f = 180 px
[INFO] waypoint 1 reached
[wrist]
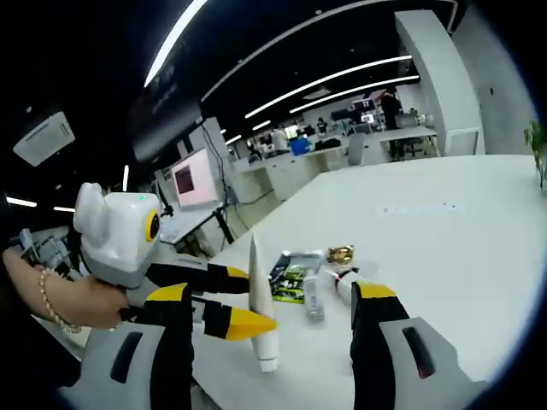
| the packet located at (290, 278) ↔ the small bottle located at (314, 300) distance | 0.114 m |
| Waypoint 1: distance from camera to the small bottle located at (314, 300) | 0.259 m |
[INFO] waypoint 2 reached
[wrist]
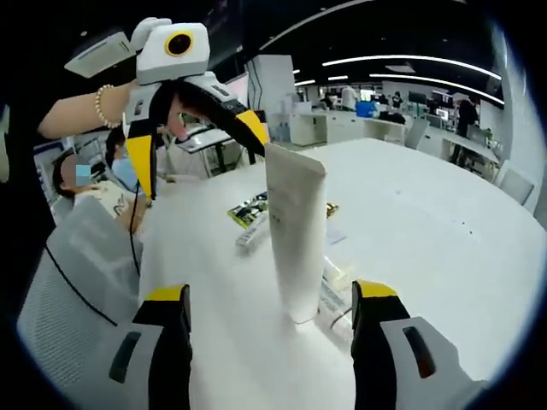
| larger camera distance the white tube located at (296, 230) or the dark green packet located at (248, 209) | the dark green packet |
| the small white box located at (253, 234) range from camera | 0.288 m |
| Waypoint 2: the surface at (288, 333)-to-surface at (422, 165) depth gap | 0.351 m |
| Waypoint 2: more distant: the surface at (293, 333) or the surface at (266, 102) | the surface at (266, 102) |
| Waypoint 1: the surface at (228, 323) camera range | 0.122 m |
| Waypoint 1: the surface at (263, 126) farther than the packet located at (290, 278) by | 4.706 m |
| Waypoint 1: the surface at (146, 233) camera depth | 0.114 m |
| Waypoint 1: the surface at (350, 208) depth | 0.571 m |
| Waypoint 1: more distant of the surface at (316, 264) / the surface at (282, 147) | the surface at (282, 147) |
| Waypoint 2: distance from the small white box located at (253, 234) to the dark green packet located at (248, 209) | 0.124 m |
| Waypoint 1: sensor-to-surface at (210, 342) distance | 0.258 m |
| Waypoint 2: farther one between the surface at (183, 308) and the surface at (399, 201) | the surface at (399, 201) |
